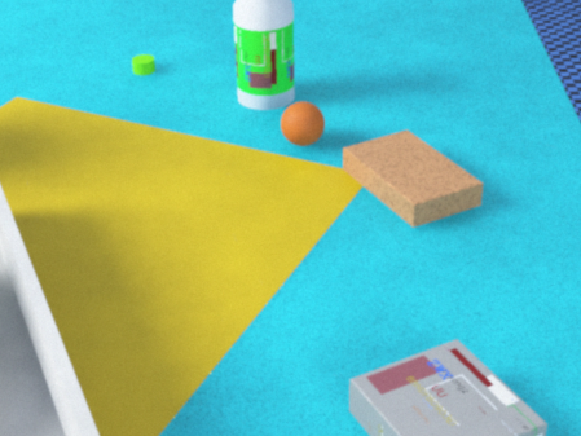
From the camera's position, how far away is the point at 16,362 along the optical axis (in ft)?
2.102

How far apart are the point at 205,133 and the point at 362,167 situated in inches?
6.86

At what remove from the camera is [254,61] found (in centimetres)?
92.8

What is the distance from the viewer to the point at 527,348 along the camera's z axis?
0.653 m

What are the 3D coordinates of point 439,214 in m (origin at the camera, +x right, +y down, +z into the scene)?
(0.117, -0.003, 0.780)

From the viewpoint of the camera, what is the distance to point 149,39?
1.111m

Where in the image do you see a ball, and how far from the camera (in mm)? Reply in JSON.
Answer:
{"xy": [303, 123], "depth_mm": 865}

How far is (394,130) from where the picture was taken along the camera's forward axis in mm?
914

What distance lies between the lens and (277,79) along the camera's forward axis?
940 millimetres

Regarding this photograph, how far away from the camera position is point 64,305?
2.285 ft

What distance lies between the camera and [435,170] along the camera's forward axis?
80.5 cm

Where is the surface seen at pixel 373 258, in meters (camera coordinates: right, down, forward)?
(0.062, 0.030, 0.742)
